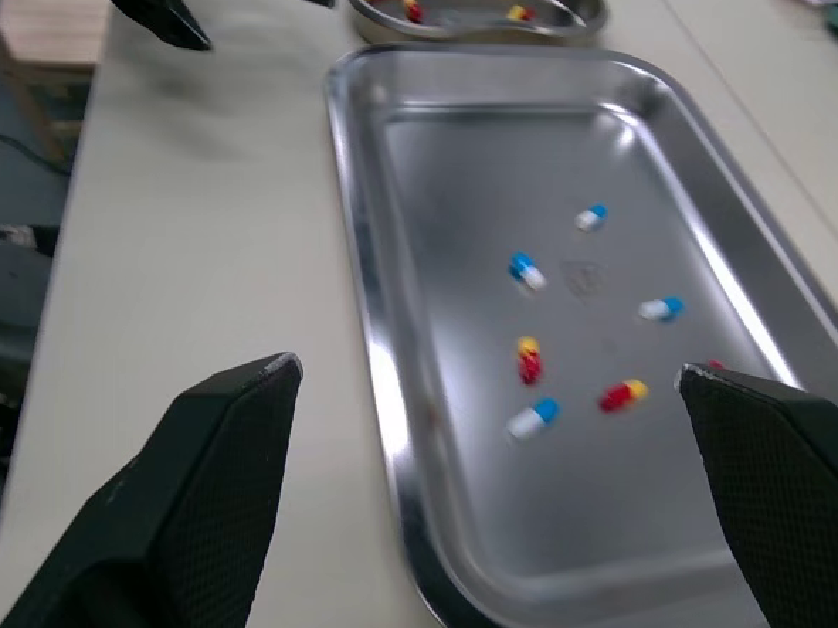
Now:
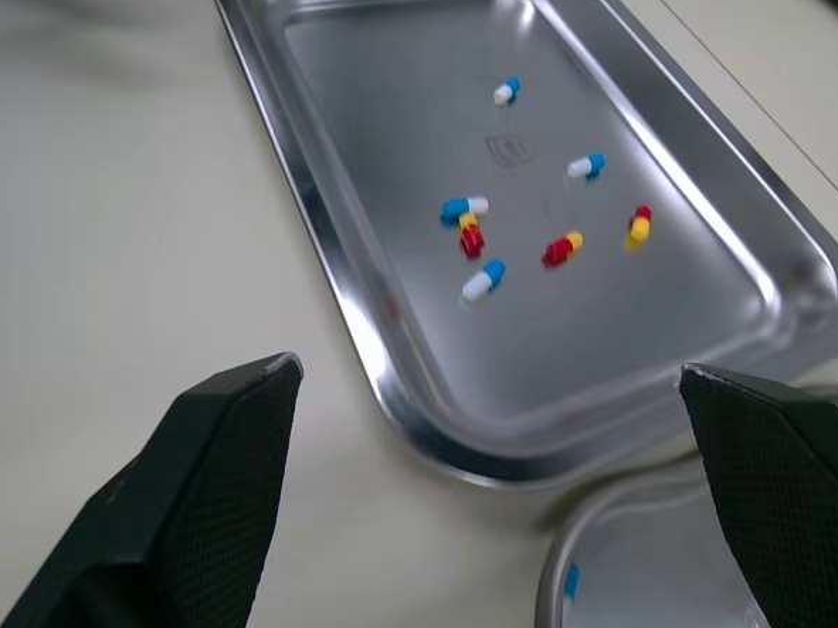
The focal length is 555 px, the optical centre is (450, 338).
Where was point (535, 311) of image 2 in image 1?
[582, 459]
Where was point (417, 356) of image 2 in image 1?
[449, 490]
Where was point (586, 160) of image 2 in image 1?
[662, 303]
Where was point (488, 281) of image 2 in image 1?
[538, 420]
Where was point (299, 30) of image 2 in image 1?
[400, 129]
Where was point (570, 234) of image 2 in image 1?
[632, 382]
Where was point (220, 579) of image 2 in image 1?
on the gripper
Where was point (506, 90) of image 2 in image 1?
[591, 216]
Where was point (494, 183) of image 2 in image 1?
[562, 311]
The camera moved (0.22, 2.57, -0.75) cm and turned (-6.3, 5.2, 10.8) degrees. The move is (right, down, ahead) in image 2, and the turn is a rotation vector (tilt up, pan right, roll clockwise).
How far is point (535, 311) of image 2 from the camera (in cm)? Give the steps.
In image 1: (582, 459)
Lens distortion: small
Corrected for the turn = (582, 459) rotated by (6.3, -5.2, -10.8) degrees = (542, 374)
Disparity in y = 374 - 311 = 63 px
Pixels from centre = 374 - 338 = 36 px
Depth = (focal length × move down - pixels from centre × move ahead) / disparity = (555 × 2.57 - 36 × (-0.75)) / 63 = (1426.35 - (-27)) / 63 = 1453.35 / 63 = 23.1 cm
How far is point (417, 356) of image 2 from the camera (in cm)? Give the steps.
In image 1: (449, 490)
Lens distortion: small
Corrected for the turn = (449, 490) rotated by (6.3, -5.2, -10.8) degrees = (422, 429)
Disparity in y = 429 - 356 = 73 px
Pixels from centre = 429 - 338 = 91 px
Depth = (focal length × move down - pixels from centre × move ahead) / disparity = (555 × 2.57 - 91 × (-0.75)) / 73 = (1426.35 - (-68.25)) / 73 = 1494.6 / 73 = 20.5 cm
